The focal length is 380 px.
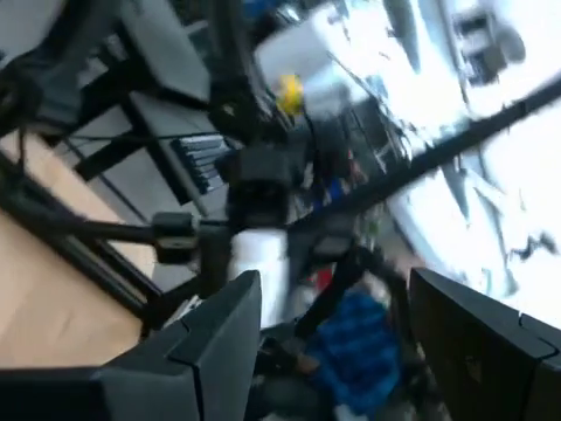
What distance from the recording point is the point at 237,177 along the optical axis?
0.316 metres

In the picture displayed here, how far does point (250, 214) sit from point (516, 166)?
3.820 meters

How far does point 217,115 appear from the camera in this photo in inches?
15.39

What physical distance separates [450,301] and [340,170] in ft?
1.050

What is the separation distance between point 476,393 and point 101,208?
0.704 meters

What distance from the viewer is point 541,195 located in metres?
3.218

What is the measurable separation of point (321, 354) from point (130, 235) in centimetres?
148.7

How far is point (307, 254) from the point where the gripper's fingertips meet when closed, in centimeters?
23.0

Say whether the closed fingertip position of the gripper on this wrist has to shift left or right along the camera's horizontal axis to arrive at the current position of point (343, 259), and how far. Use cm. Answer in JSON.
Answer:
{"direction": "right", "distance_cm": 4.6}

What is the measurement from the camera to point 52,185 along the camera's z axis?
59.1cm

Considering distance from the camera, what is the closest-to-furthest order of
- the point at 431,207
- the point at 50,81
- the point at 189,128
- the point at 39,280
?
the point at 50,81 → the point at 39,280 → the point at 189,128 → the point at 431,207

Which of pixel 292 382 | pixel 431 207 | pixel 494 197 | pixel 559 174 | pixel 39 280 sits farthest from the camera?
pixel 431 207

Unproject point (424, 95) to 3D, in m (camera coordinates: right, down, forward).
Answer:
(1.532, -1.219, 3.941)

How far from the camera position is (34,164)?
22.73 inches

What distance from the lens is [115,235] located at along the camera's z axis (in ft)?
1.794

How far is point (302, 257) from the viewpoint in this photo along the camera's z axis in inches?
13.04

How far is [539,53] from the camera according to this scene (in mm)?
2809

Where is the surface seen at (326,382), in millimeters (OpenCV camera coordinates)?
(215, 798, 1729)

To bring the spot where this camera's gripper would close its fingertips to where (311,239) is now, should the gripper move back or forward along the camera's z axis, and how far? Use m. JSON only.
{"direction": "forward", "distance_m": 0.227}

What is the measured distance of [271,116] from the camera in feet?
1.277

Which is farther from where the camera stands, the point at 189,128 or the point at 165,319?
the point at 189,128

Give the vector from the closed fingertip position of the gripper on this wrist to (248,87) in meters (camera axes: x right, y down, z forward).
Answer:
(-0.047, -0.146, 0.279)

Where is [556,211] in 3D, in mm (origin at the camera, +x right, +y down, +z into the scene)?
(2371, 4, 3110)

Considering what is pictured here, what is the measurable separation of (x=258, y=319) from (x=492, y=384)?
55mm

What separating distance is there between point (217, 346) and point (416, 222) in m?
4.727

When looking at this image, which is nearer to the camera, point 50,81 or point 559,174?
point 50,81

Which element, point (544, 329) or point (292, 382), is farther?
point (292, 382)
